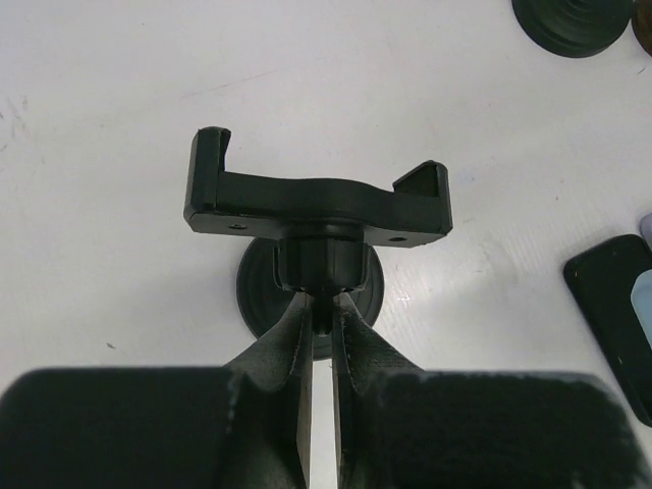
Operator: Give me the depth of the spot at pixel <403, 233>. No need to be exact.
Robot: 12 cm or so.
Operator: How far is the spot at pixel <410, 177> from where the picture was taken? No need to be exact.
Robot: About 14 cm from the camera.
Operator: Say the depth of the spot at pixel <396, 464>. No need to be exact.
Robot: That's 3 cm.
Operator: Are the camera and the spot at pixel <115, 29> separated by more than 60 cm? (yes/no)
Robot: No
Operator: I'd like the distance from the camera to the spot at pixel <183, 189>. No need to be exact.
Robot: About 32 cm.
Operator: Please report the distance between the lens and the spot at pixel <112, 52>. No need to be exact.
Robot: 33 cm, roughly.
Operator: I'd like the distance from the camera to the spot at pixel <146, 60>. No need to be exact.
Robot: Roughly 33 cm from the viewpoint.
